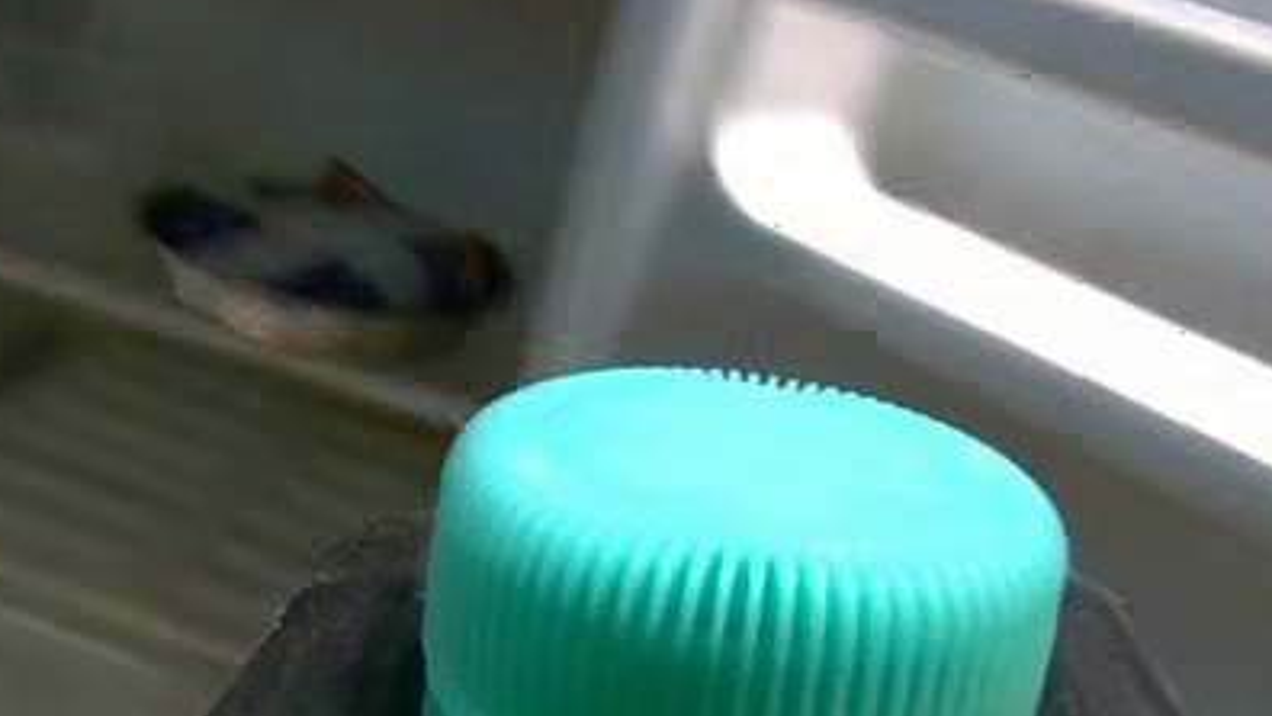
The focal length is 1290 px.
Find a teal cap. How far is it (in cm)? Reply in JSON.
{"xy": [743, 611], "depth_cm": 5.7}
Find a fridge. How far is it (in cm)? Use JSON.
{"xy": [1100, 91], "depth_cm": 18.6}
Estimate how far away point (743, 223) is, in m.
0.22
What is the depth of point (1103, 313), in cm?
19.0
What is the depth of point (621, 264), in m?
0.23
